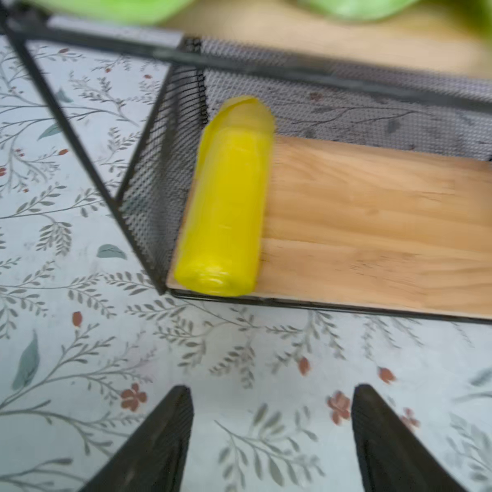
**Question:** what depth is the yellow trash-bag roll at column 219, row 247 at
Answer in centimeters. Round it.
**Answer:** 16 cm

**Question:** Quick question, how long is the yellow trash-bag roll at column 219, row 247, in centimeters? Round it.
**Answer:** 14 cm

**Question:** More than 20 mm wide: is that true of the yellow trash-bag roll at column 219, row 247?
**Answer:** yes

